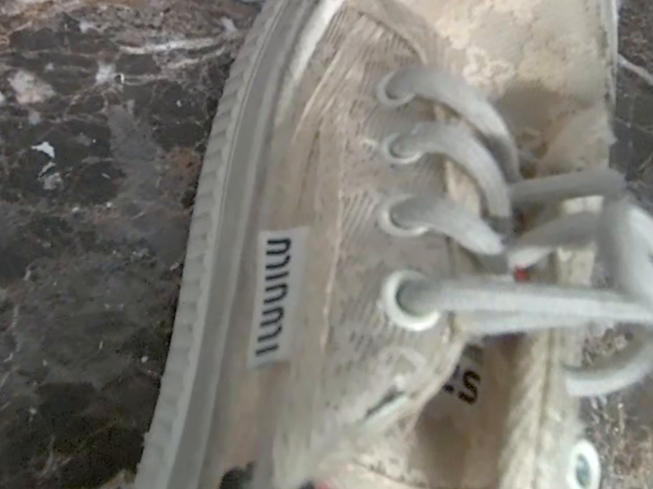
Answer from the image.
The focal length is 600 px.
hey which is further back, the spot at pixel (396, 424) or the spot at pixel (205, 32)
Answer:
the spot at pixel (205, 32)
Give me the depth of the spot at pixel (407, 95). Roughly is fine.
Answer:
~12 cm
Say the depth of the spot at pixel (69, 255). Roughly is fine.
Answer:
~15 cm
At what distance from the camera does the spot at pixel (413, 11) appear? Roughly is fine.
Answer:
~14 cm
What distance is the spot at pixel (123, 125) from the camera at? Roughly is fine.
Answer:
~16 cm
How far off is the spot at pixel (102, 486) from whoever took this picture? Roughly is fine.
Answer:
~15 cm
